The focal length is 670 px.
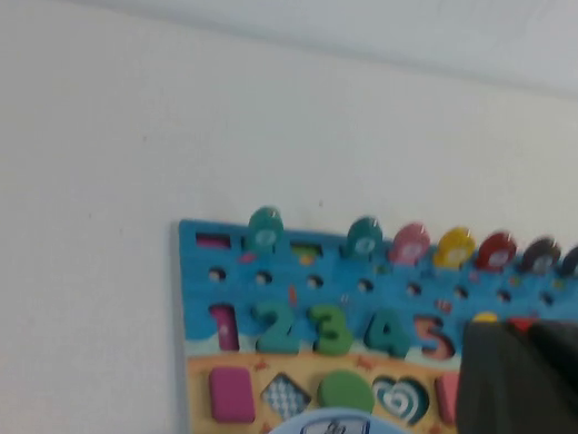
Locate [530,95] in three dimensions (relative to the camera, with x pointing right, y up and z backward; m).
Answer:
(0.274, 0.138, -0.785)

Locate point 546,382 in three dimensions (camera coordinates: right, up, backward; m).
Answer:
(0.035, -0.022, -0.093)

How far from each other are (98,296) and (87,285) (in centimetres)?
1.1

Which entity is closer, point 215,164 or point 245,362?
point 245,362

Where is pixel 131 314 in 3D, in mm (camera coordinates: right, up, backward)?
(-95, -59, -405)

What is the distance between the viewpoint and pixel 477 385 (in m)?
0.094

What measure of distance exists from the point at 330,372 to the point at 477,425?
0.319 metres

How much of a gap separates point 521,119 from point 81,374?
0.549 metres

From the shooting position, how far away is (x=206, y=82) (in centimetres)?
61.7

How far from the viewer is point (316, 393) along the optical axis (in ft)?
1.293

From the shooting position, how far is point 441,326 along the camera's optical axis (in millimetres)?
467

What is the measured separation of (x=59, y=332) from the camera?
0.382m

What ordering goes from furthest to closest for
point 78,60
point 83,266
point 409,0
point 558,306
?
point 409,0, point 78,60, point 558,306, point 83,266

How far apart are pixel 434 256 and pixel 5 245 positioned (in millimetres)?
302

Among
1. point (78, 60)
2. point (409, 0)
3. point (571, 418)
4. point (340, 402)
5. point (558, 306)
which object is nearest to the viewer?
point (571, 418)

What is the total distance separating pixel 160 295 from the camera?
1.382ft

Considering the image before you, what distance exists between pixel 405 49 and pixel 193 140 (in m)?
0.311

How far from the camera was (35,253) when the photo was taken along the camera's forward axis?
419 mm

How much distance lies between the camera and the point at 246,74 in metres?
0.648

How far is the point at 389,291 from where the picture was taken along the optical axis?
1.563ft

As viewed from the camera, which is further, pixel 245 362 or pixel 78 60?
pixel 78 60

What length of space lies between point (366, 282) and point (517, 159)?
272mm

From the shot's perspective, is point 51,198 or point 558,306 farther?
point 558,306
